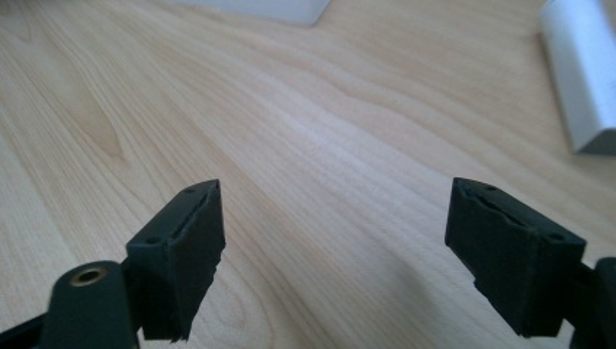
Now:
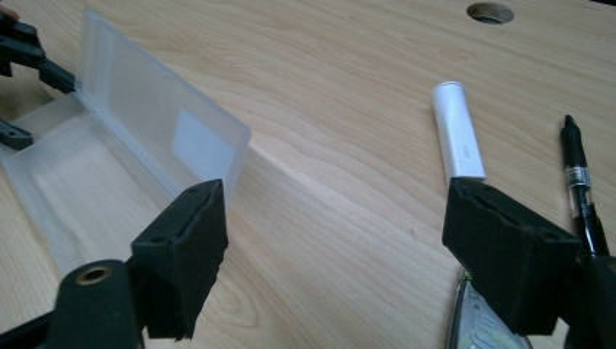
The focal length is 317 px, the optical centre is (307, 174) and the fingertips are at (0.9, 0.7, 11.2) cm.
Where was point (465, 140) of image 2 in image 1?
[612, 72]
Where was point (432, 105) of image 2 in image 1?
[539, 27]
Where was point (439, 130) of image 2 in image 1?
[554, 62]
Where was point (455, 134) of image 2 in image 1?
[592, 64]
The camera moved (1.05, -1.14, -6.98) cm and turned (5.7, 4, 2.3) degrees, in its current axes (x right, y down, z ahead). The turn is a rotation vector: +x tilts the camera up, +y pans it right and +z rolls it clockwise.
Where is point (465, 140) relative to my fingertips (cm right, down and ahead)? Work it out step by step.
Match in image 1: (612, 72)
Lens distortion: small
Without the rotation = (612, 72) rotated by (-5.7, -4, -2.3) degrees = (561, 100)
Shift in x = 561 - 465 = 96 px
Pixels from centre = 561 - 307 = 254 px
Depth = (focal length * move right - pixels from centre * move ahead) / shift = (317 * 1.05 - 254 * (-6.98)) / 96 = (332.85 - (-1772.92)) / 96 = 2105.77 / 96 = 21.9 cm
Right of the camera = (x - centre x) * depth / focal length = (465 - 307) * 21.9 / 317 = 10.9 cm
Down from the camera = (y - centre y) * depth / focal length = (140 - 174) * 21.9 / 317 = -2.3 cm
From the fingertips = (right, down, depth) - fingertips = (10.9, -2.3, 21.9) - (0.9, 0.7, 11.2) = (10.0, -3.0, 10.7) cm
Between the fingers? no
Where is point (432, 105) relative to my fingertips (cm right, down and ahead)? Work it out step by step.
Match in image 1: (539, 27)
Lens distortion: small
Without the rotation = (539, 27) rotated by (-5.7, -4, -2.3) degrees = (494, 61)
Shift in x = 494 - 432 = 62 px
Pixels from centre = 494 - 307 = 187 px
Depth = (focal length * move right - pixels from centre * move ahead) / shift = (317 * 1.05 - 187 * (-6.98)) / 62 = (332.85 - (-1305.26)) / 62 = 1638.11 / 62 = 26.4 cm
Right of the camera = (x - centre x) * depth / focal length = (432 - 307) * 26.4 / 317 = 10.4 cm
Down from the camera = (y - centre y) * depth / focal length = (105 - 174) * 26.4 / 317 = -5.7 cm
From the fingertips = (right, down, depth) - fingertips = (10.4, -5.7, 26.4) - (0.9, 0.7, 11.2) = (9.5, -6.4, 15.2) cm
Between the fingers? no
